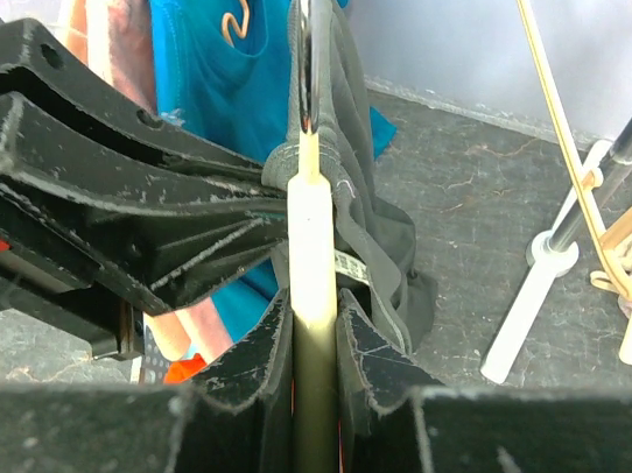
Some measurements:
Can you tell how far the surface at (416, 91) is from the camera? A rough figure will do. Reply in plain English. The camera is 73 cm from the surface at (416, 91).
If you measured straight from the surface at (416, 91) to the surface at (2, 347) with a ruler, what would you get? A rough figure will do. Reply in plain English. Estimated: 75 cm.
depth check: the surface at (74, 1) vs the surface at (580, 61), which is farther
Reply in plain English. The surface at (580, 61) is more distant.
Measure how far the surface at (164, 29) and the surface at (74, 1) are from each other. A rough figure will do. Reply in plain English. They're about 5 cm apart.
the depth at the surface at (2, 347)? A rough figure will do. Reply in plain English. Depth: 68 cm.
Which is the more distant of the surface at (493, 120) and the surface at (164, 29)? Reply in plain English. That's the surface at (493, 120).
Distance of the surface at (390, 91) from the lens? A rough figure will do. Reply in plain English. Around 75 cm.
